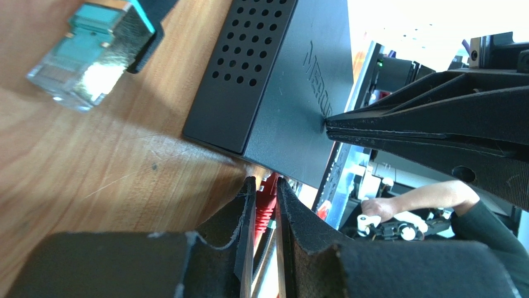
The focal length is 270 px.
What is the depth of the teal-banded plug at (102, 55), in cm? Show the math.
True span ≈ 1.3 cm
Opposite edges: (70, 29), (123, 72)
Apparent span = sqrt((123 - 70)^2 + (72 - 29)^2) = 68 px
Depth = focal length * true span / apparent span = 270 * 1.3 / 68 = 5.2 cm
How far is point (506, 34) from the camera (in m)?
0.146
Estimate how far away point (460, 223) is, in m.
0.870
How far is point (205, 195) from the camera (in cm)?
11.8
